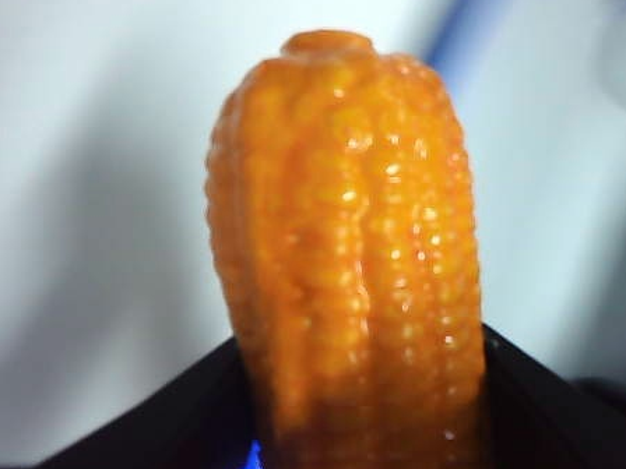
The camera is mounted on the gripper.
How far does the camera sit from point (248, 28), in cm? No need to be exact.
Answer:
The camera is 24 cm from point (248, 28).
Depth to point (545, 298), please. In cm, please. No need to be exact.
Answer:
The depth is 29 cm.
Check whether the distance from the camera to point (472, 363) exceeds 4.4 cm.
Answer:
yes
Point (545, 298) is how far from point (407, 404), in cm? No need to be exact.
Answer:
I get 22 cm.
